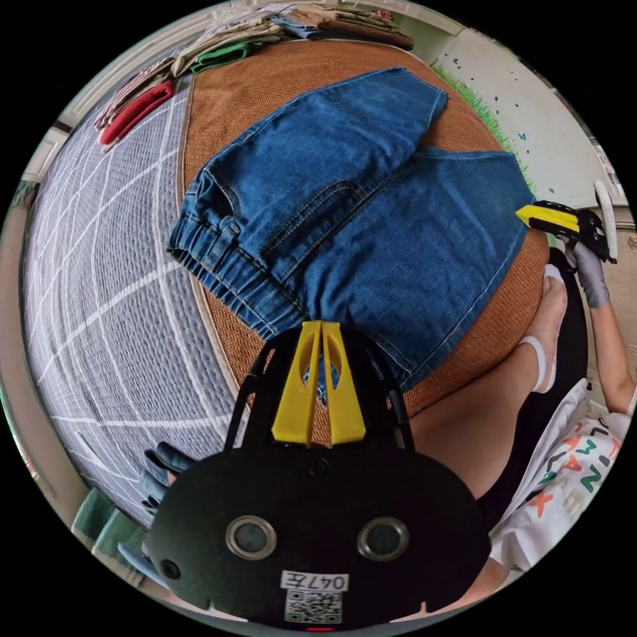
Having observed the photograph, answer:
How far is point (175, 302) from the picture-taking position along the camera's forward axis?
20.5cm

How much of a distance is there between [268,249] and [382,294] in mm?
140

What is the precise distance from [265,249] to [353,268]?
10.0 centimetres

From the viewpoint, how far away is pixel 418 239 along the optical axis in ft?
0.687

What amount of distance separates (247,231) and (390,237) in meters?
0.166

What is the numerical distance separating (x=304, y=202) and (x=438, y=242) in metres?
0.185

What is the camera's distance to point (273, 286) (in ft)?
0.645

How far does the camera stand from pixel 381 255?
20.9 cm

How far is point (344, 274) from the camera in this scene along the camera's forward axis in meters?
0.207

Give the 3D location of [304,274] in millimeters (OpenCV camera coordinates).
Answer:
(-17, -54, 203)

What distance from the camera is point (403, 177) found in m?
0.193

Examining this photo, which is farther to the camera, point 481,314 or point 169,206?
point 481,314

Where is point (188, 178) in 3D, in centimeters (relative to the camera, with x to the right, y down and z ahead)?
(-19.9, -21.8, 18.5)

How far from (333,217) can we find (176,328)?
24.5 cm

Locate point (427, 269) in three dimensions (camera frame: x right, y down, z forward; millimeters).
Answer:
(141, -70, 215)

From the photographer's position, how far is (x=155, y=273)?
7.77 inches

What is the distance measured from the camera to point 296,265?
0.651 feet

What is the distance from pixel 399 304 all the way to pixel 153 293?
13.27 inches

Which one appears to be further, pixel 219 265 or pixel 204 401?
pixel 204 401

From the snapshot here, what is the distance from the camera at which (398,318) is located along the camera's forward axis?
0.220m
